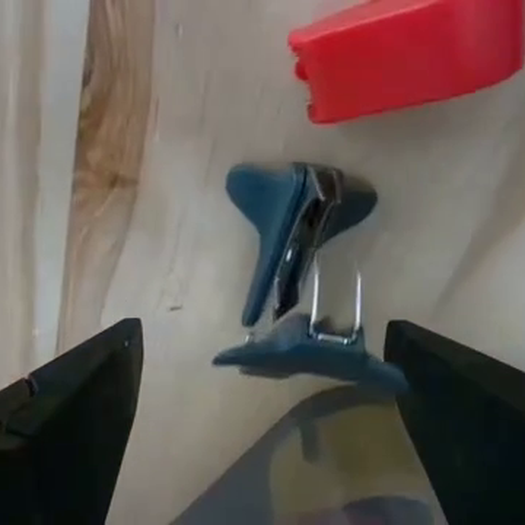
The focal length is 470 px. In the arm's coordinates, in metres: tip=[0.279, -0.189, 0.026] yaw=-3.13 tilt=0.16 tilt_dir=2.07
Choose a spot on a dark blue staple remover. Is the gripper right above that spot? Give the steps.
Dark blue staple remover: pixel (301, 201)
Going straight down, the gripper lands at: (253, 297)
Gap right in the picture ≈ 0.009 m
Gap up in the picture ≈ 0.029 m
Picture right, in the arm's axes = (cos(yaw), sin(yaw)) = (cos(-3.13), sin(-3.13)) = (-1.000, -0.012)
Picture up, in the arm's axes = (-sin(yaw), cos(yaw)) = (0.012, -1.000)
Move = gap right × picture right + gap up × picture up = 0.009 × (-1.000, -0.012) + 0.029 × (0.012, -1.000) = (-0.009, -0.029) m
New position = tip + move = (0.279, -0.189) + (-0.009, -0.029) = (0.270, -0.218) m
Length of the move = √((-0.009)² + (-0.029)²) = 0.030 m
Lined up (within 0.02 m)? 0.030 ≥ 0.02, so no
